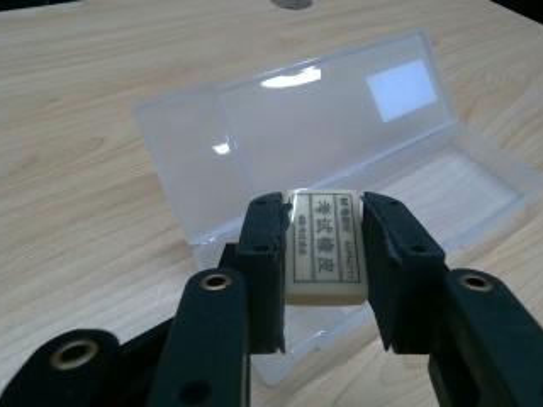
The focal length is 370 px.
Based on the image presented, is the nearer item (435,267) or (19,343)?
(435,267)

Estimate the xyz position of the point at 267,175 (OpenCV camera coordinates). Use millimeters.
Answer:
(-2, -15, 204)

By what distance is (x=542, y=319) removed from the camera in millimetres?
185

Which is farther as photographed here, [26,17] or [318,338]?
[26,17]

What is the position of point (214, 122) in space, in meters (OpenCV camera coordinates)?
(-0.028, -0.041, 0.187)

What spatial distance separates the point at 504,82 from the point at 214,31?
288 millimetres

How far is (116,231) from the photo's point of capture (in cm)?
21.1

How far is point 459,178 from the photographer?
25.0cm

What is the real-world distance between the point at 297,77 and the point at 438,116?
0.115 m

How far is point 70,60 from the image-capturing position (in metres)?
0.326

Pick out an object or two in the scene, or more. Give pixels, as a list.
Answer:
- clear plastic case (180, 134)
- cream eraser (324, 246)

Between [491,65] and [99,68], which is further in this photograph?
[491,65]

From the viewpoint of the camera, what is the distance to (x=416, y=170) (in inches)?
9.99

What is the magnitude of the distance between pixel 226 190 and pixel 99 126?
0.136 m

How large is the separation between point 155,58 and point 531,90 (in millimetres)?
349

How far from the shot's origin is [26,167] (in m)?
0.240

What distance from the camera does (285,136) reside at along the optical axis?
210 millimetres

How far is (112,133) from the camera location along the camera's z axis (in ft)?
0.872
